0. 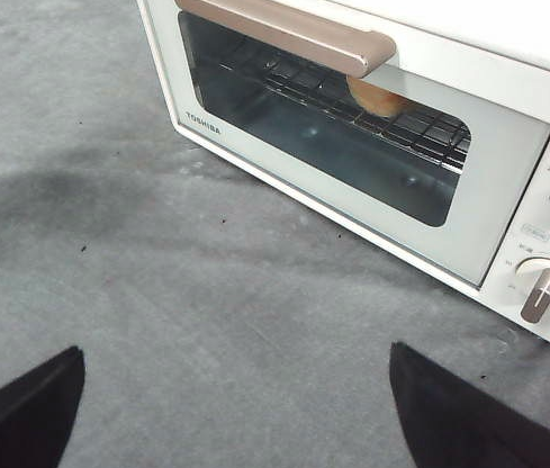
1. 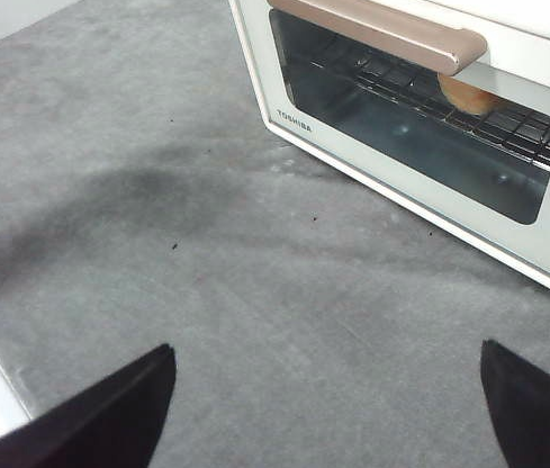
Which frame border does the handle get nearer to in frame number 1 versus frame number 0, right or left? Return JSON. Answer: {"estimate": "right"}
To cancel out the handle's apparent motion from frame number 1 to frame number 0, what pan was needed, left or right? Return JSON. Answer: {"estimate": "left"}
